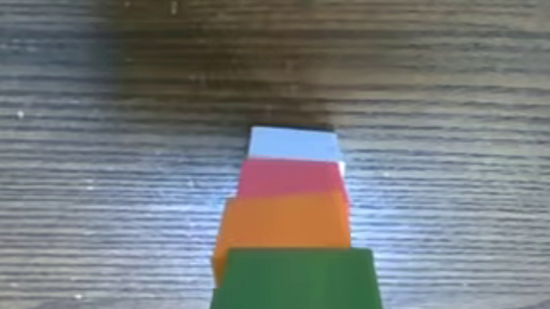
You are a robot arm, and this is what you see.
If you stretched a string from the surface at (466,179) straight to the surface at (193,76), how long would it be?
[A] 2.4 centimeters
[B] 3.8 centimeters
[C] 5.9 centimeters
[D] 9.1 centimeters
D
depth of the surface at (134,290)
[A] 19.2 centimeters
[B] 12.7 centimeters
A
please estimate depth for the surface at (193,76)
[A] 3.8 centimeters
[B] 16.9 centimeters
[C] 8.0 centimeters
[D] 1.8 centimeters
B
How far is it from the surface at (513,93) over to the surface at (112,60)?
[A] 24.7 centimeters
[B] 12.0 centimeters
B
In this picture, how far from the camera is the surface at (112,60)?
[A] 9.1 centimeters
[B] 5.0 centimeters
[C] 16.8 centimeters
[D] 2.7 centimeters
C
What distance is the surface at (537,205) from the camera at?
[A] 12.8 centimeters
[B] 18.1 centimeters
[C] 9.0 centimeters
B
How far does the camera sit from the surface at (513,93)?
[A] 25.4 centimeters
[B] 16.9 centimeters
B
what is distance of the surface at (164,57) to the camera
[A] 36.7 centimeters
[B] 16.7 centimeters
B
